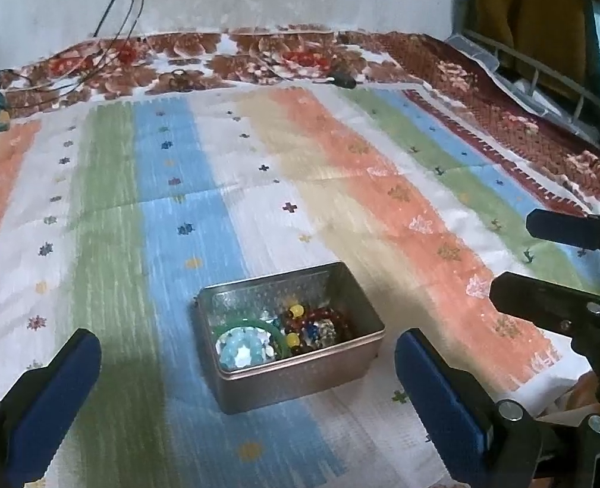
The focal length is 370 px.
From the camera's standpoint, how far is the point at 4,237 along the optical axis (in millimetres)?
379

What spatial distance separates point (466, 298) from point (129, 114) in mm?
703

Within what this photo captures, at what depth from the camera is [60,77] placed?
0.765 metres

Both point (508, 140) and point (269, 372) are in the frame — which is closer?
point (269, 372)

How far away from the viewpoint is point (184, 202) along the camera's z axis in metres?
0.487

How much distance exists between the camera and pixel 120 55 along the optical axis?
2.848 ft

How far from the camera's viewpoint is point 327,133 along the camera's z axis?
0.697 meters

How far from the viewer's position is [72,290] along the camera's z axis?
0.349 metres

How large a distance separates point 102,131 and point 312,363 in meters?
0.603

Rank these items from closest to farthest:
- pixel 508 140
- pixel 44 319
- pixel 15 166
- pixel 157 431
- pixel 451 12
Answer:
1. pixel 157 431
2. pixel 44 319
3. pixel 15 166
4. pixel 508 140
5. pixel 451 12

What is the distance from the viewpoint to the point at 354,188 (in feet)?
1.848

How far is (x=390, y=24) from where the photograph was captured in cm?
116.4

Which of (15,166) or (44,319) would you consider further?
(15,166)

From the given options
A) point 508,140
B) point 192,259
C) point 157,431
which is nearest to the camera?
point 157,431

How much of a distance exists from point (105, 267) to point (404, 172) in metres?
0.505

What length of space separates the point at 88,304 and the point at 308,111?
0.610 meters

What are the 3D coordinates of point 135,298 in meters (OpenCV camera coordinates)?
(-0.173, 0.059, 0.358)

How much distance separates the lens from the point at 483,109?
984 millimetres

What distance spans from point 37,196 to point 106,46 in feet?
2.212

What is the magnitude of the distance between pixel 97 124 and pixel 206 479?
2.224 ft

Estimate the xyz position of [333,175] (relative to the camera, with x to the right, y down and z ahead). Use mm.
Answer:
(56, -110, 580)

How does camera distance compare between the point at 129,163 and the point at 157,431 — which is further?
the point at 129,163

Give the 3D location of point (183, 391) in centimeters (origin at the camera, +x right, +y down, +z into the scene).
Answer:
(-9.9, 13.2, 29.2)
